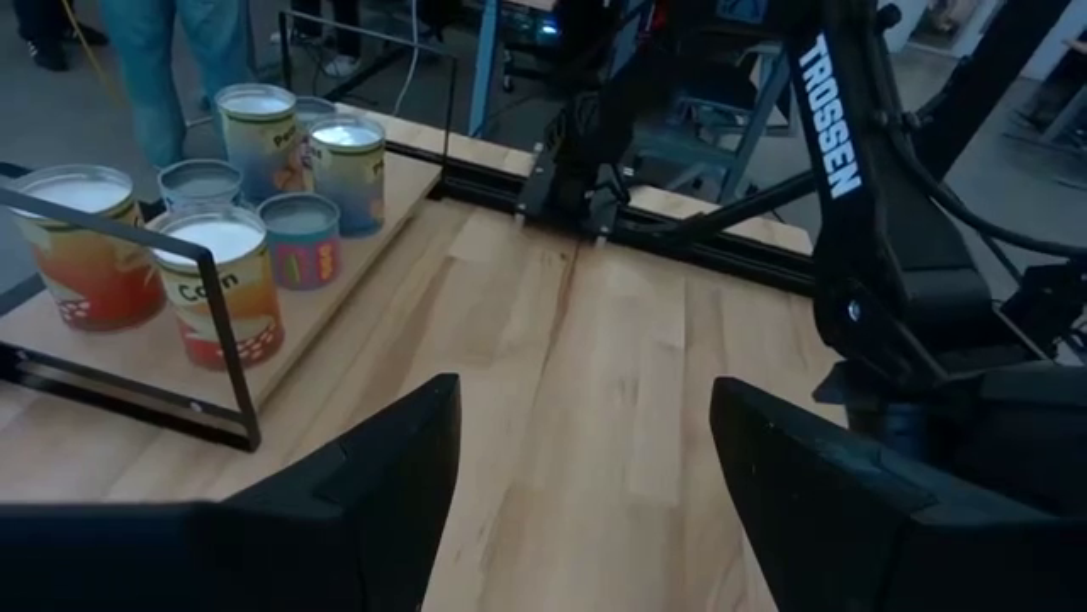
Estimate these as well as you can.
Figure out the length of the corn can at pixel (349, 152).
approximately 11.0 centimeters
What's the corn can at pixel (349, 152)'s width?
approximately 6.0 centimeters
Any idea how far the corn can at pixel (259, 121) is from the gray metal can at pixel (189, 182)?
approximately 8.2 centimeters
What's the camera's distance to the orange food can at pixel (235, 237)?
approximately 36.2 centimeters
